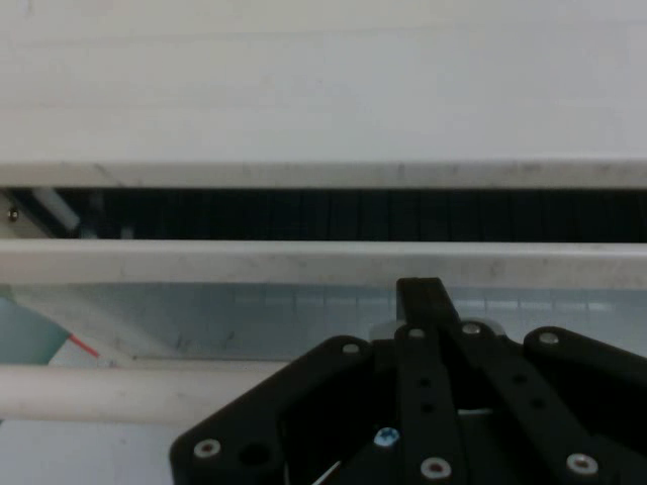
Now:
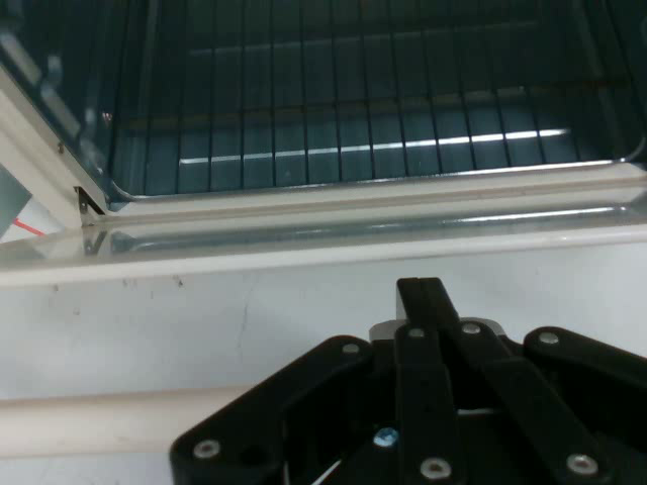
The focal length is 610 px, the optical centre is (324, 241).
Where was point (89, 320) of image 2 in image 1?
[132, 454]
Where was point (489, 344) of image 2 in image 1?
on the gripper
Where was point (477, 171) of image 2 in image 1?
hidden
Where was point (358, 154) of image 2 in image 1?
hidden
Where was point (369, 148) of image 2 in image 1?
hidden
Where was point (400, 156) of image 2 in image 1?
hidden
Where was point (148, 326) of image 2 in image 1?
hidden
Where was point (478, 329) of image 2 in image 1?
on the gripper
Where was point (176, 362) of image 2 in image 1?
out of view
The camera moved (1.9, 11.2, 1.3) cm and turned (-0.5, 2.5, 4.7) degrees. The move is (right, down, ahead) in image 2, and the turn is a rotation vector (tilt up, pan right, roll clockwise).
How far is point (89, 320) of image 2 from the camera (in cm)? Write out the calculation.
Match in image 1: (132, 454)
Lens distortion: small
Without the rotation = (132, 454) rotated by (0.5, -2.5, -4.7) degrees = (121, 467)
Parallax in y = 467 - 320 = 147 px
Pixels from centre = 467 - 241 = 226 px
Depth = (focal length * move down - pixels from centre * move ahead) / parallax = (610 * 11.2 - 226 * 1.3) / 147 = (6832 - 293.8) / 147 = 6538.2 / 147 = 44.5 cm
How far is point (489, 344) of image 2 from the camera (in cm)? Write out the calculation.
Match in image 1: it moves with the camera, so can't triangulate
Depth by eye ≈ 14.2 cm
